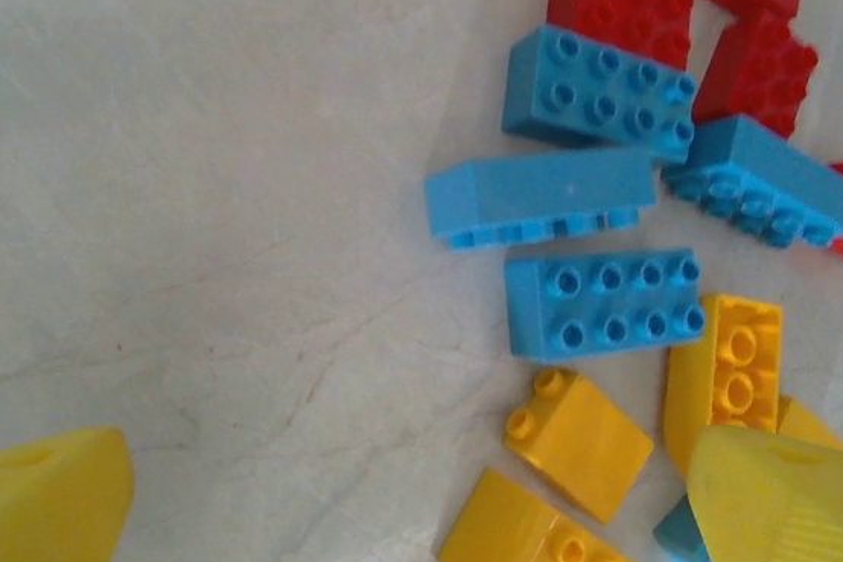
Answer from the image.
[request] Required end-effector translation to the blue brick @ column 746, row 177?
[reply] 11.5cm right, 0.1cm up and 12.0cm forward.
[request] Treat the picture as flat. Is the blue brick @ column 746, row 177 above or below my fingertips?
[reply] Above.
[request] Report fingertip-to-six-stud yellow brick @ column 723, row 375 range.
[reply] 15.5cm.
